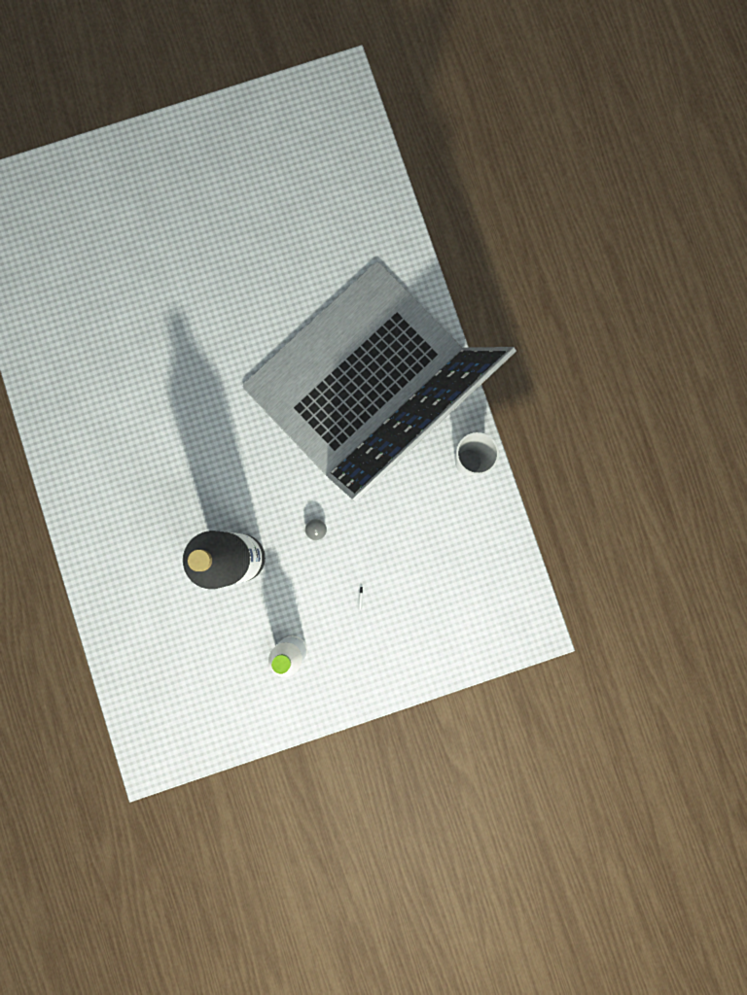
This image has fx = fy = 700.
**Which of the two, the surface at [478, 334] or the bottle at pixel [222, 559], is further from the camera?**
the surface at [478, 334]

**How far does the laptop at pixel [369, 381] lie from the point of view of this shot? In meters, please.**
1.29 metres, roughly.

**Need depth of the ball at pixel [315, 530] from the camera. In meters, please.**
Looks like 1.24 metres.

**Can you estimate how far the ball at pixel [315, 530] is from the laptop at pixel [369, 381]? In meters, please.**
Estimated: 0.29 metres.

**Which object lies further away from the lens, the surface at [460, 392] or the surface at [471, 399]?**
The surface at [471, 399].

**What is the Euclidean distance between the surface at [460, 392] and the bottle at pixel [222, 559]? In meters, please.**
That's roughly 0.45 metres.

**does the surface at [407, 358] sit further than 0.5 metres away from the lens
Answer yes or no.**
Yes.

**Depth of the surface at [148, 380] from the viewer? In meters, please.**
I'd estimate 1.30 metres.

